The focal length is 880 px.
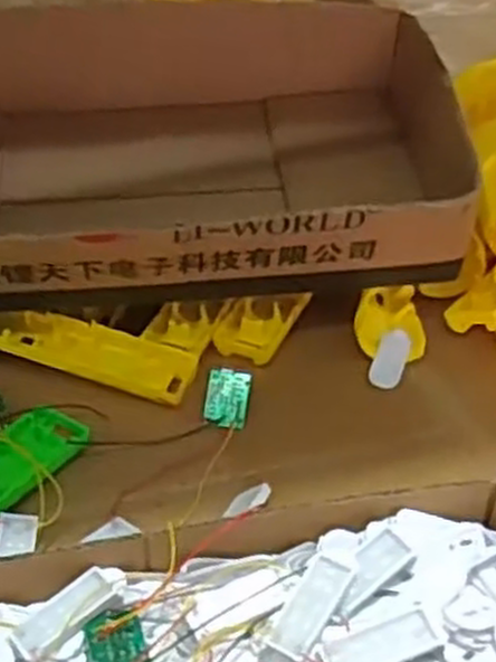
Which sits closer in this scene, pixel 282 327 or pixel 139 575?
pixel 139 575

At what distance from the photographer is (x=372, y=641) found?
38.6 centimetres

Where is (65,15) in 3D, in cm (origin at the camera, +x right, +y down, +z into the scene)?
(-13.8, -23.6, 68.6)

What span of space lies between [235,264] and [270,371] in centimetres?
7.7

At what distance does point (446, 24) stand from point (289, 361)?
653mm

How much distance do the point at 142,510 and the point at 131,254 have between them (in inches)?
6.01

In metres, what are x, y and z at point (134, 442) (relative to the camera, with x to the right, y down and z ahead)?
(-0.069, 0.068, 0.535)

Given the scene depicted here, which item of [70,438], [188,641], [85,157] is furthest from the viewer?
[85,157]

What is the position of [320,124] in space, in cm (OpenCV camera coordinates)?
(5.4, -15.3, 68.7)

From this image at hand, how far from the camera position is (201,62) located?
718 mm

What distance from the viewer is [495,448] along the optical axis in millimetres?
541

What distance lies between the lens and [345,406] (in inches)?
22.28

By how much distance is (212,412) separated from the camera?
54.5cm

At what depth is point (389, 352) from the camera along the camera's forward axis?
593 mm

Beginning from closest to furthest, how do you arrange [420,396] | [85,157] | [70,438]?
[70,438]
[420,396]
[85,157]

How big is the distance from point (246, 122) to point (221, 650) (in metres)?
0.428

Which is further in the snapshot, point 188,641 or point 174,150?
point 174,150

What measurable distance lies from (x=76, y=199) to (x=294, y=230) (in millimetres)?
195

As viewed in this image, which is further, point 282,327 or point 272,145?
point 272,145

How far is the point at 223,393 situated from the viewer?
0.549m

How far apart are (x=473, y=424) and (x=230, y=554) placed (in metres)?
0.210

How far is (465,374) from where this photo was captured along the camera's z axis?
0.589m

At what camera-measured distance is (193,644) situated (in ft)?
1.286
